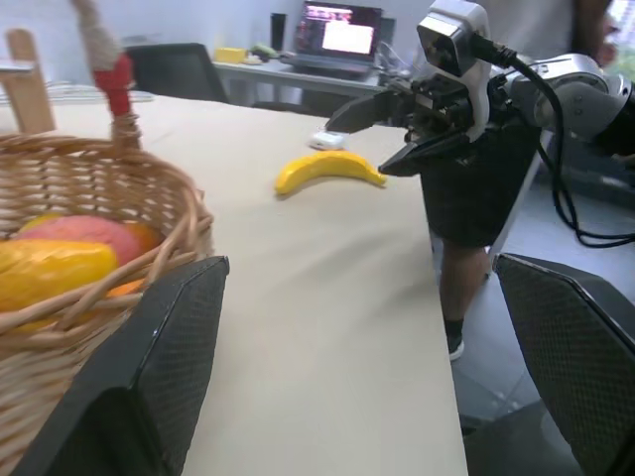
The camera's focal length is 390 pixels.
Q: What's the camera depth reading for pixel (465, 90)? In cm, please.
A: 29.9
Q: Is it the banana located at (327, 171) or pixel (20, 287) that's closer to the camera?
A: pixel (20, 287)
Q: Looking at this photo, what's the depth of pixel (614, 155)? In cm, please.
A: 34.9
